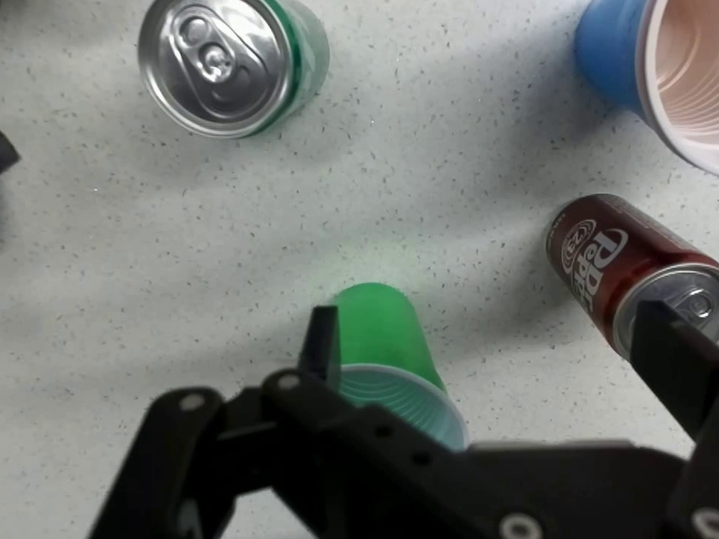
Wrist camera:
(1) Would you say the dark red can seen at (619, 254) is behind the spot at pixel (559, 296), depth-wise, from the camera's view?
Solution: No
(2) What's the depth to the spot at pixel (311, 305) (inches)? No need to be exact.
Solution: It's roughly 14 in from the lens.
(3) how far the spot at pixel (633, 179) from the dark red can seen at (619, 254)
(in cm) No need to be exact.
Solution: Estimated: 9 cm.
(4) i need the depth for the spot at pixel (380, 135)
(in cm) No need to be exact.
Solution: I'd estimate 31 cm.
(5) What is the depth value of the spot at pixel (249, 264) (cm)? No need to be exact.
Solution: The spot at pixel (249, 264) sits about 34 cm away.
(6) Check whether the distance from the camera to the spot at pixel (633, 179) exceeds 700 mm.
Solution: No
